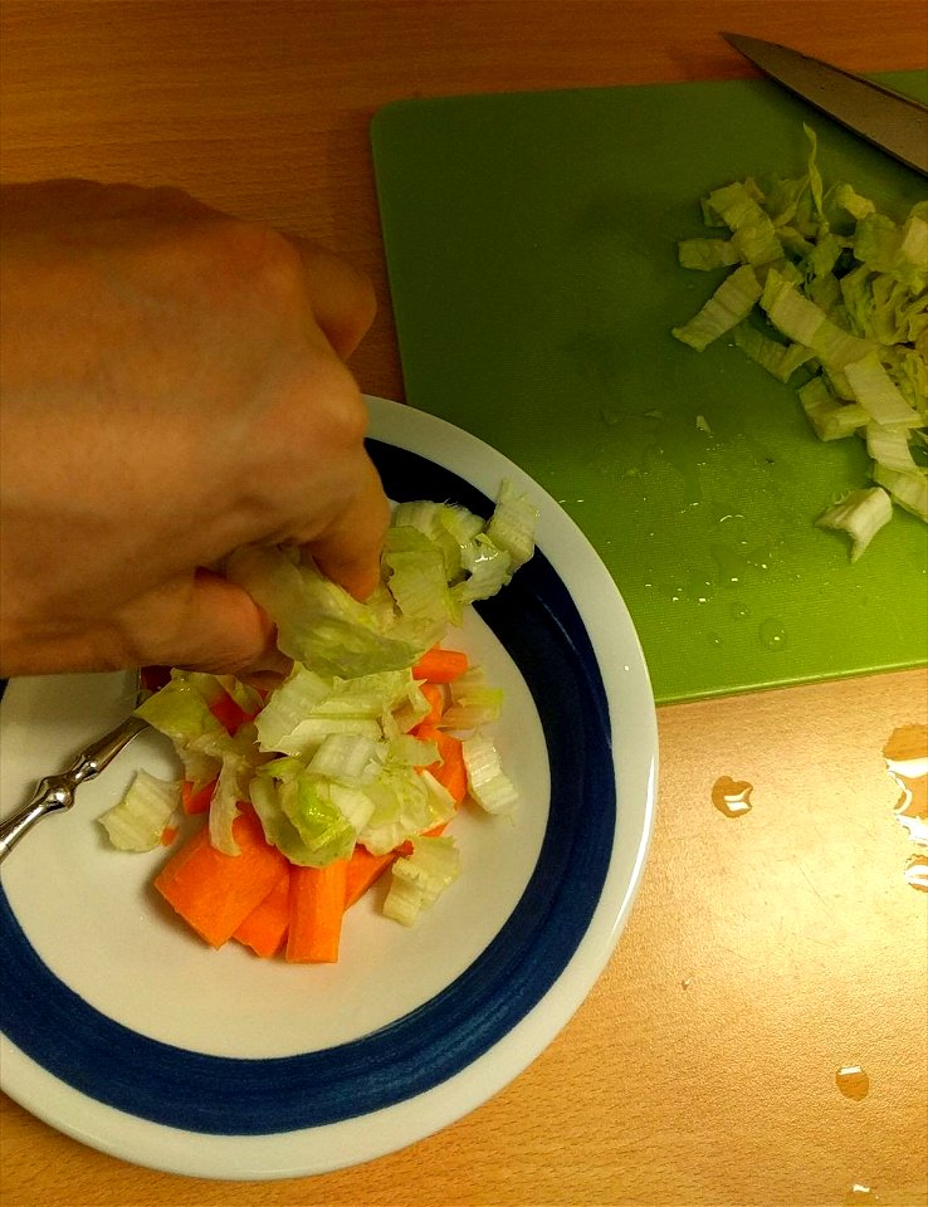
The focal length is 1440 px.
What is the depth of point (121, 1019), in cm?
40.4
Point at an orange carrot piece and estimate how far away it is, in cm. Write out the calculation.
Pixel: (220, 879)
Edges: (180, 914), (265, 840)
Apparent size = √((265 − 180)² + (914 − 840)²) = 113 px
Actual size ≈ 3.3 cm
Distance = focal length × actual size ÷ apparent size = 1440 × 3.3 ÷ 113 = 42.1 cm
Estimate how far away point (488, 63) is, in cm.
58.1
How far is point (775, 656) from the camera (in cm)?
49.6
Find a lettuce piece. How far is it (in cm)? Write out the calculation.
Pixel: (330, 616)
Edges: (224, 566), (415, 659)
Apparent size = √((415 − 224)² + (659 − 566)²) = 212 px
Actual size ≈ 5.5 cm
Distance = focal length × actual size ÷ apparent size = 1440 × 5.5 ÷ 212 = 37.4 cm
